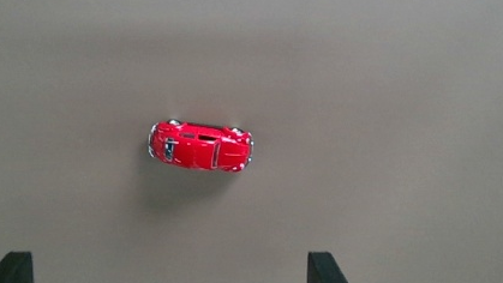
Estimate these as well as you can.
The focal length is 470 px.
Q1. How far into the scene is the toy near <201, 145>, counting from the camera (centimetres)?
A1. around 46.5 cm

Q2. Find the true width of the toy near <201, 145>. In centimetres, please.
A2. around 4.7 cm

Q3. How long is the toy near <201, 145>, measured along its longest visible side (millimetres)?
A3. around 107 mm

